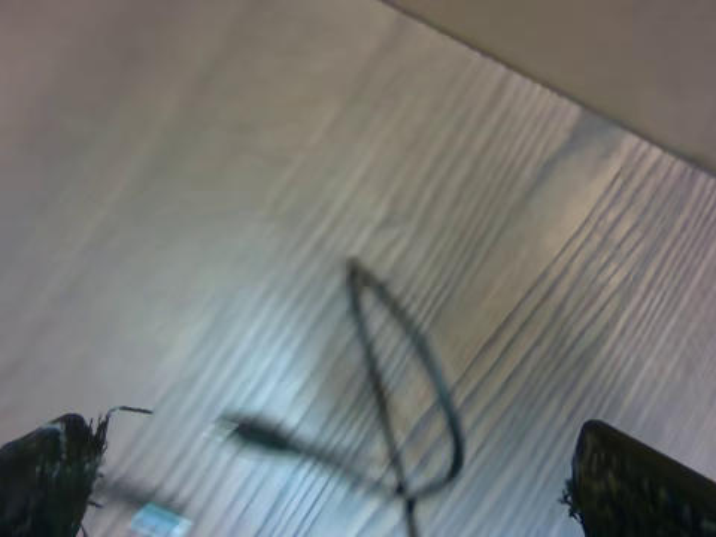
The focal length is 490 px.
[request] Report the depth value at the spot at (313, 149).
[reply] Somewhere near 27.7 cm.
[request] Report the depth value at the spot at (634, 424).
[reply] Somewhere near 25.3 cm.
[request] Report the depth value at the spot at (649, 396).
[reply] Somewhere near 25.5 cm.
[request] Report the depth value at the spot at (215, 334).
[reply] Somewhere near 26.5 cm.
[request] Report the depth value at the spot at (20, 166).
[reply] Somewhere near 28.0 cm.
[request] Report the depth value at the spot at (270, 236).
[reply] Somewhere near 27.1 cm.
